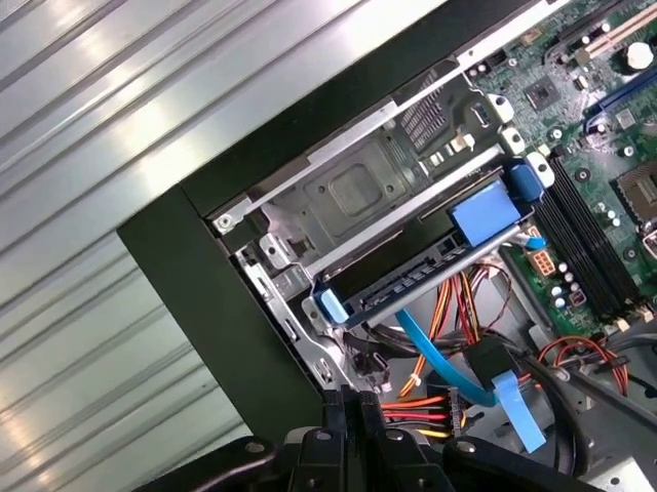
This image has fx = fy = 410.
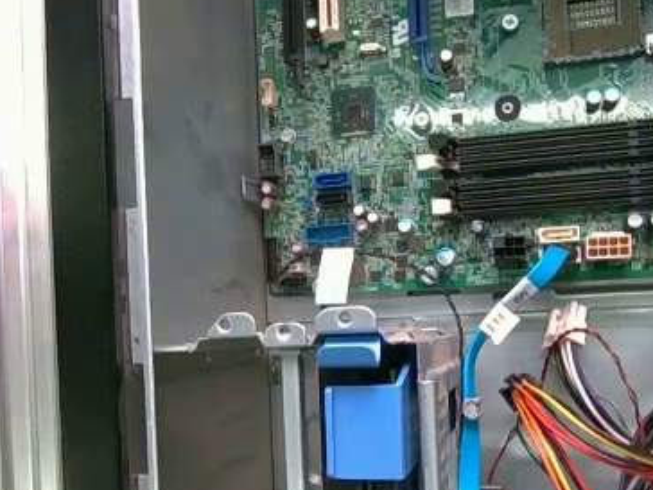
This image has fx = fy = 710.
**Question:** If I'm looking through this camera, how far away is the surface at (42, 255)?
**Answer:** Looks like 0.415 metres.

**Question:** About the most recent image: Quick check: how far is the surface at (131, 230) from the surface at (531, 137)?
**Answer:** Somewhere around 0.193 metres.

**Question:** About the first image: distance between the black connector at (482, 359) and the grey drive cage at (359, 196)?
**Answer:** 0.221 metres or so.

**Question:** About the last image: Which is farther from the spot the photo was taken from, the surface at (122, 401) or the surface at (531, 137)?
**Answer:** The surface at (531, 137) is the farther one.

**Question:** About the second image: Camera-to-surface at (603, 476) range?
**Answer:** Depth: 0.314 metres.

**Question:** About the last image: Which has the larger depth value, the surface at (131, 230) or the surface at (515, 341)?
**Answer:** The surface at (515, 341), I'd say.

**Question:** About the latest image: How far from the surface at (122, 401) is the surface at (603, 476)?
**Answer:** About 0.227 metres.

